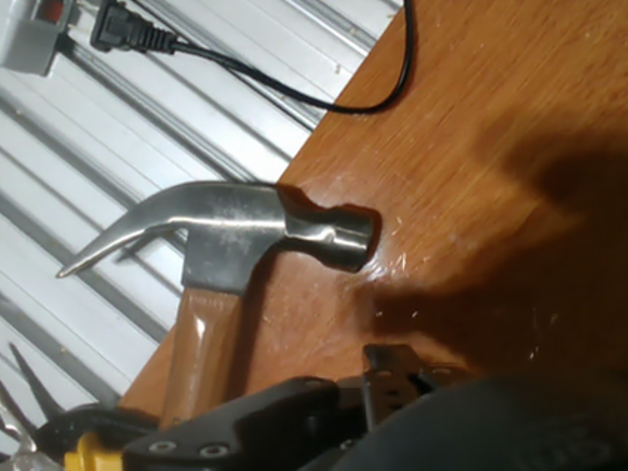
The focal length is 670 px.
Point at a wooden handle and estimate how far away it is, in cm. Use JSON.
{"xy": [211, 310], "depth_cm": 29.6}
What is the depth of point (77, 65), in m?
0.360
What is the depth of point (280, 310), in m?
0.333
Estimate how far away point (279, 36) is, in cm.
33.6
